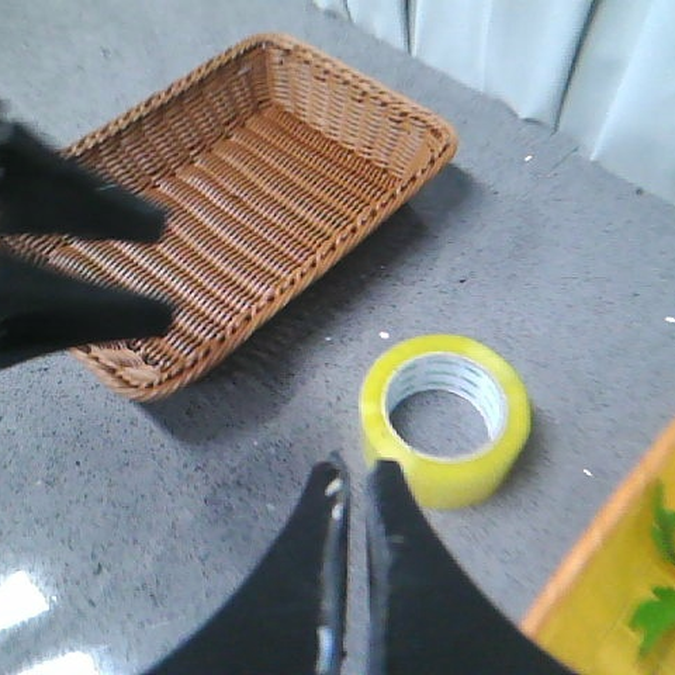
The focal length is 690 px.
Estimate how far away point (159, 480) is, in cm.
47.0
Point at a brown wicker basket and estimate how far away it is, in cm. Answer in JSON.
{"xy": [277, 153], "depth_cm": 62.6}
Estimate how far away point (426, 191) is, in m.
0.62
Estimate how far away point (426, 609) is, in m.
0.07
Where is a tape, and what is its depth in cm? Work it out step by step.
Position in the image: (454, 364)
Edge pixels: (374, 365), (509, 467)
Size in the image = sqrt((509 - 374)**2 + (467 - 365)**2) = 169 px
Physical size ~ 10.9 cm
Distance = focal length * physical size / size in the image = 690 * 10.9 / 169 = 44.5 cm
